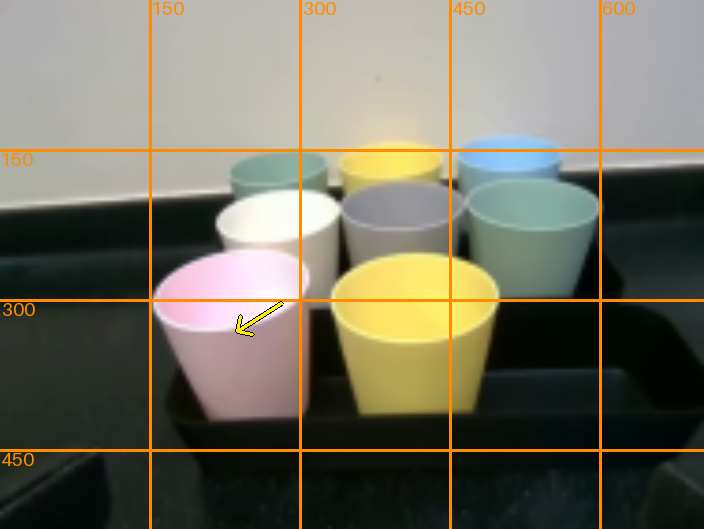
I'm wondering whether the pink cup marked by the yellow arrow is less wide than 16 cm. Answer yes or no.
yes
